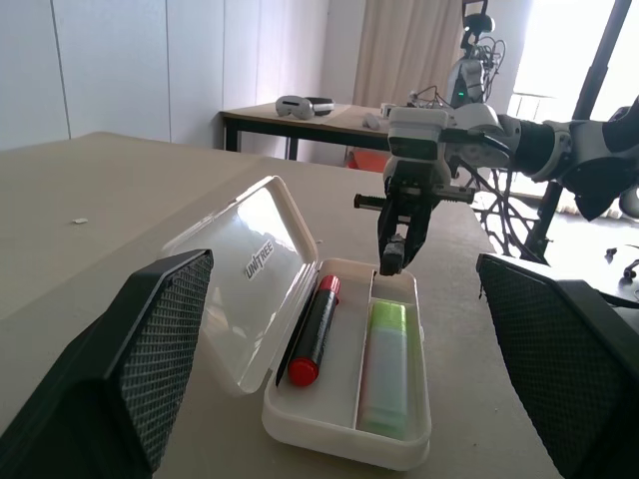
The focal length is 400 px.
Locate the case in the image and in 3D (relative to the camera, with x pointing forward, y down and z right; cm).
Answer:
[244, 268], at (23.7, 1.7, -4.5)

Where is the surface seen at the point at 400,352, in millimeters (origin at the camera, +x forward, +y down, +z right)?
(271, 77, 56)

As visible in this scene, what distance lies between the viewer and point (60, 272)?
0.331 m

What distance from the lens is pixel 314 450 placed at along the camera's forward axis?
18.9cm

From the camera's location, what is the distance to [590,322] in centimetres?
6.3

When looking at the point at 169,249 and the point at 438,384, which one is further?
the point at 438,384

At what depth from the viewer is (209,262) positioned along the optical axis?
4.03 inches

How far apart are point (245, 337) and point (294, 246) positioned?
0.401ft

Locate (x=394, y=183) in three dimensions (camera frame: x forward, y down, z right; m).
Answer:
(0.347, -0.051, 0.066)

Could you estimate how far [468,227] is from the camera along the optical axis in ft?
1.896

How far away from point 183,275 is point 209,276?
0.019 meters

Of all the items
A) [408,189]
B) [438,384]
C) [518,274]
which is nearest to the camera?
[518,274]

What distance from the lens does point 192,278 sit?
3.53 inches

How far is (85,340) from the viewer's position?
61mm

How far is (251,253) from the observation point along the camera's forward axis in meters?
0.252

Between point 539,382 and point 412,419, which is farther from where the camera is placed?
point 412,419

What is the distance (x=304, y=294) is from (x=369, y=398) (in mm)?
98
